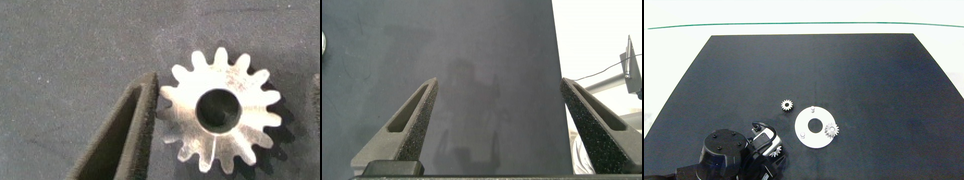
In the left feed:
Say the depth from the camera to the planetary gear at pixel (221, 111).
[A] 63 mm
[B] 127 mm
B

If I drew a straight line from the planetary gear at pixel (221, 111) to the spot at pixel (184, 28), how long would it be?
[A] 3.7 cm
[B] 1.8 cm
A

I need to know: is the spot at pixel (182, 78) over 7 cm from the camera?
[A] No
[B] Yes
B

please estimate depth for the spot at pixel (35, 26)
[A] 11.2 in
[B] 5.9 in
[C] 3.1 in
B

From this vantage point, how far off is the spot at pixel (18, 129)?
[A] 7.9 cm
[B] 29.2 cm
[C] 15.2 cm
C

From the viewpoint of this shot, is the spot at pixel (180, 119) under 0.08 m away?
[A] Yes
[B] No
B

